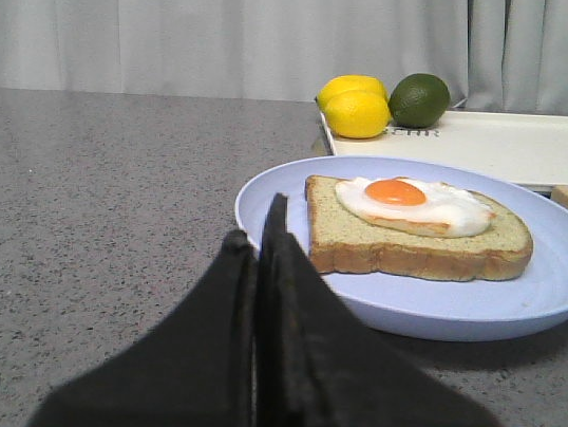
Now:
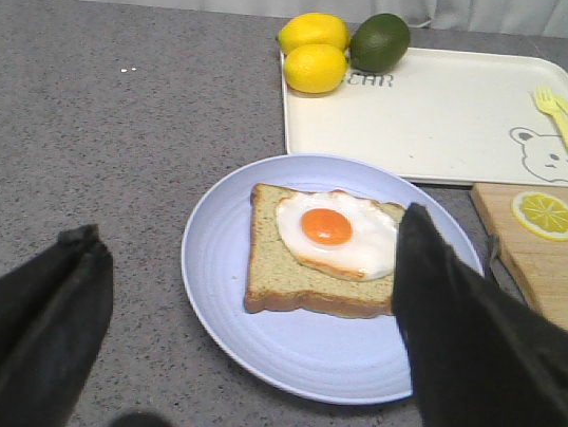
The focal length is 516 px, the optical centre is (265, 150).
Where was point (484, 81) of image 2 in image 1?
[534, 134]
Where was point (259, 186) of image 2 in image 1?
[313, 177]
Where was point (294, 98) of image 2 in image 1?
[337, 142]
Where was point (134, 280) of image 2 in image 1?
[179, 256]
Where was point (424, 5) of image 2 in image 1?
[456, 85]
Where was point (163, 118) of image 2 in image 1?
[206, 156]
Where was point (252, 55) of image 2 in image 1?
[292, 122]
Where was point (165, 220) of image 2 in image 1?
[211, 216]
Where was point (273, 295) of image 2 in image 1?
[344, 246]
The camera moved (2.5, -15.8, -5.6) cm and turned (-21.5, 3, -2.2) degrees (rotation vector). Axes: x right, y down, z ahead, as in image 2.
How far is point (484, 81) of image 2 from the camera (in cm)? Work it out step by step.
Match in image 1: (534, 134)
Lens distortion: small
Corrected for the turn = (534, 134) rotated by (21.5, -3, 2.2) degrees = (525, -58)
Shift in y = -58 − 81 = -139 px
Pixels from centre = -58 − 150 = -208 px
Depth = (focal length × move down − pixels from centre × move ahead) / shift = (516 × (-15.8) − (-208) × (-5.6)) / (-139) = (-8152.8 − 1164.8) / (-139) = -9317.6 / (-139) = 67.0 cm
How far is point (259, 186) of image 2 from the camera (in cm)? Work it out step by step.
Match in image 1: (313, 177)
Lens distortion: small
Corrected for the turn = (313, 177) rotated by (21.5, -3, 2.2) degrees = (290, -21)
Shift in y = -21 − 186 = -207 px
Pixels from centre = -21 − 150 = -171 px
Depth = (focal length × move down − pixels from centre × move ahead) / shift = (516 × (-15.8) − (-171) × (-5.6)) / (-207) = (-8152.8 − 957.6) / (-207) = -9110.4 / (-207) = 44.0 cm
